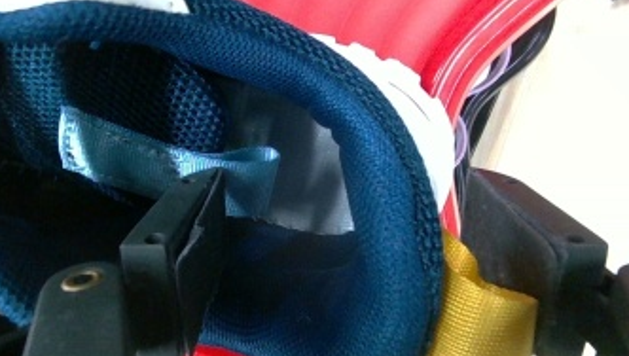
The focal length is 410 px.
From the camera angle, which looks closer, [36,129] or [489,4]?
[36,129]

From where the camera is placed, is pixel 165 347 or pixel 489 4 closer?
pixel 165 347

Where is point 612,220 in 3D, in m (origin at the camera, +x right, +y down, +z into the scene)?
(0.294, 0.042, 0.409)

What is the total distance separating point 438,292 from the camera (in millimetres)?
74

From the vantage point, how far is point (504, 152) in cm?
43.6

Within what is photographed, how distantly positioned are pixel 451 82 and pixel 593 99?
0.331m

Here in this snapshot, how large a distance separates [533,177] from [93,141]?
0.431m

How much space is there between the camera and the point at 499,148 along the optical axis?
1.436 ft

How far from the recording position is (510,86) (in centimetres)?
42.8

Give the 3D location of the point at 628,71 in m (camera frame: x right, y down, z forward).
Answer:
(0.296, -0.101, 0.390)

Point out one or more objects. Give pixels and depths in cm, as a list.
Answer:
- navy sneaker (216,122): 11.0 cm

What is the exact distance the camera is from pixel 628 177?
40.1 cm

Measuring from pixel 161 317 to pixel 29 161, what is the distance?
76mm

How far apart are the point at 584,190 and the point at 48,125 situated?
1.504 ft

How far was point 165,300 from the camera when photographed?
0.068 metres

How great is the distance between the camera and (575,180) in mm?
417

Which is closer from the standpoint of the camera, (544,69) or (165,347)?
(165,347)

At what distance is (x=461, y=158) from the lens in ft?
1.135
